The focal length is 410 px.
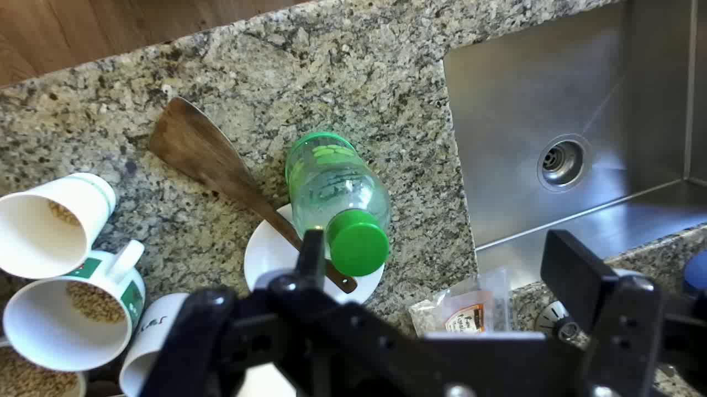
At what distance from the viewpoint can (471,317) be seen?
25.56 inches

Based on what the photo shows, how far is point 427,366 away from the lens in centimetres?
7.5

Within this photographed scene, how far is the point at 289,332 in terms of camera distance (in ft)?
0.376

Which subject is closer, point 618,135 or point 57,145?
point 57,145

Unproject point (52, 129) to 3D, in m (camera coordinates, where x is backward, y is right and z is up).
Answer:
(-0.446, -0.334, 0.077)

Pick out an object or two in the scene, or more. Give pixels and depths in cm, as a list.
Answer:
- sink (513, 111): 72.0 cm

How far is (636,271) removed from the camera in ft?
2.358

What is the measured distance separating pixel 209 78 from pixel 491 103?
0.473 m

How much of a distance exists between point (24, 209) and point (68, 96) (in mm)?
128

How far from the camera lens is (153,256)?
20.26 inches

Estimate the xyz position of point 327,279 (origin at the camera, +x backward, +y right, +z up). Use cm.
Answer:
(-56.1, -4.0, -11.2)

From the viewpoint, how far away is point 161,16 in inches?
47.46

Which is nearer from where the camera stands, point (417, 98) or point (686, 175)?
point (417, 98)

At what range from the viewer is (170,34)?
1229 mm

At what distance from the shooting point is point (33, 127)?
1.448ft

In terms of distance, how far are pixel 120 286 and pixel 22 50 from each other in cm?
114.0

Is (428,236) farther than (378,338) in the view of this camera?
Yes

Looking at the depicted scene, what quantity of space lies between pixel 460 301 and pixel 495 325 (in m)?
0.086
